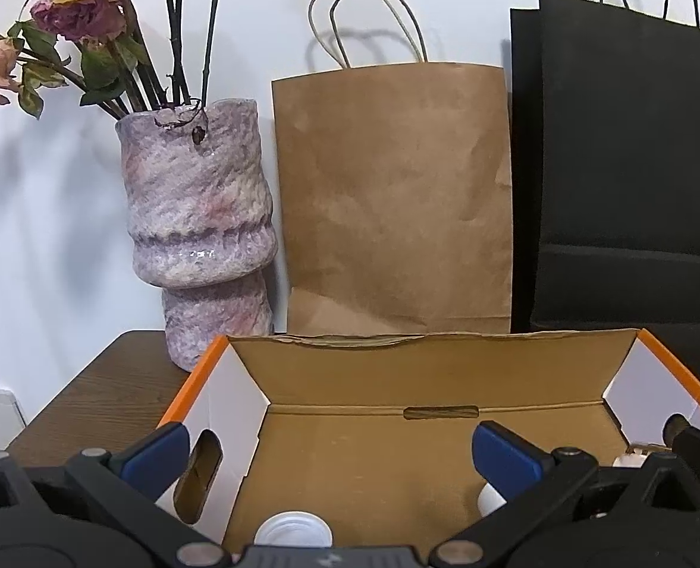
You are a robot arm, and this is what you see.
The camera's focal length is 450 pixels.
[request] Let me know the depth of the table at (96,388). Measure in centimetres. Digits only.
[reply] 36.5
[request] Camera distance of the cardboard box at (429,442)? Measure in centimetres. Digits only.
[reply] 29.4
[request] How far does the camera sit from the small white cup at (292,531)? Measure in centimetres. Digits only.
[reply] 20.4
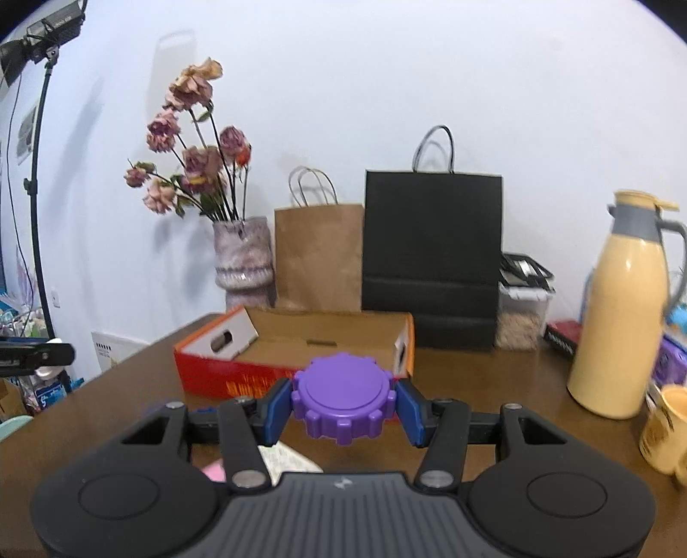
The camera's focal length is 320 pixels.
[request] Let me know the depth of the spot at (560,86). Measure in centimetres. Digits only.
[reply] 44.6
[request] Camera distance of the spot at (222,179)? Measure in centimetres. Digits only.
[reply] 61.5
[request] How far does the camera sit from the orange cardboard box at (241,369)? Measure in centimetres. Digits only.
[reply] 38.0
